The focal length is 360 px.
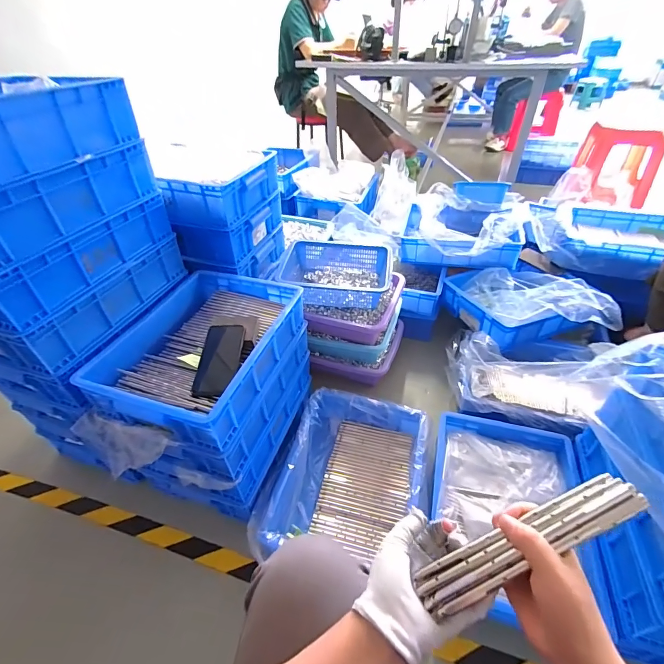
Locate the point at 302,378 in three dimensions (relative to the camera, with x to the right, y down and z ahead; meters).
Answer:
(-0.080, 0.128, 0.977)

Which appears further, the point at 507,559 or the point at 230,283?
the point at 230,283

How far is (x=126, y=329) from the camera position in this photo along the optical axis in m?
0.766

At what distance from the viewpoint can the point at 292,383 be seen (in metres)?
0.909

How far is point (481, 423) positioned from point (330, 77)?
5.633ft

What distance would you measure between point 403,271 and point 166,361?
35.80 inches

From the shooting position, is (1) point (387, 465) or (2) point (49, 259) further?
(1) point (387, 465)

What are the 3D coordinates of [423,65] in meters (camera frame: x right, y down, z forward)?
(0.431, -1.262, 1.682)

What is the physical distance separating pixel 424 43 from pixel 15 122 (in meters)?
1.699

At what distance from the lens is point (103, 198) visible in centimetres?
67.4

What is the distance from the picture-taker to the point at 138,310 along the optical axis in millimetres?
800

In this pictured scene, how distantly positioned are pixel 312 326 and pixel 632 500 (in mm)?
817

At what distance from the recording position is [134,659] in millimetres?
1002

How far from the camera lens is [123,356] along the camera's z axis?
752 mm

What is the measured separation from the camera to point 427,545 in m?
0.368

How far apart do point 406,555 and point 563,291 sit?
0.939 metres

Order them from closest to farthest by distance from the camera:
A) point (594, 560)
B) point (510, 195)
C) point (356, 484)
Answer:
point (594, 560) → point (356, 484) → point (510, 195)

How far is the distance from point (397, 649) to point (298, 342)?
2.184 feet

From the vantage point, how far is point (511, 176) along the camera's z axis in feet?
5.839

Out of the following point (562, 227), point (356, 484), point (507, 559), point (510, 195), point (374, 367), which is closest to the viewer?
point (507, 559)

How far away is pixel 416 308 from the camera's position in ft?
3.944

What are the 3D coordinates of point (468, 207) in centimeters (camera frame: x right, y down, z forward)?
(51.1, -46.5, 132.7)

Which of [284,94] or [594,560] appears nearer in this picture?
[594,560]
